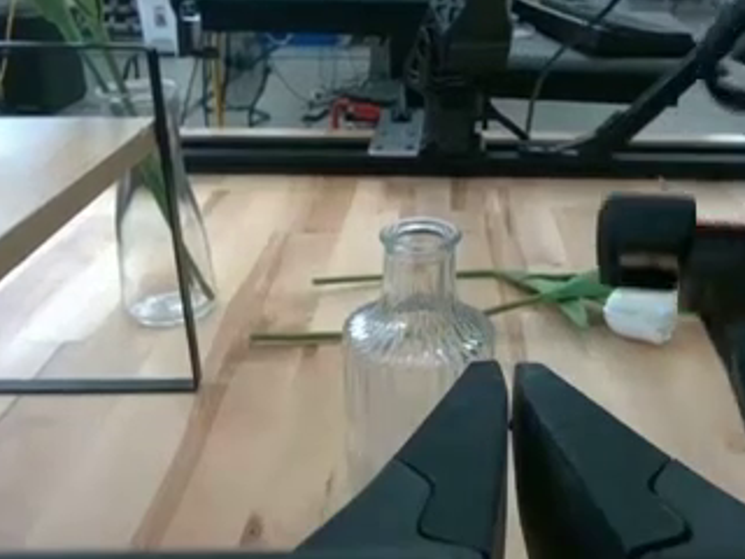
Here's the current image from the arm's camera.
Going 30 centimeters along the direction the fingers point: short of the vase at 417,334 still? Reply YES or NO.

NO

How much do the fingers need to go left or right to get in line with the vase at 417,334? Roughly is fine.

2 centimeters left

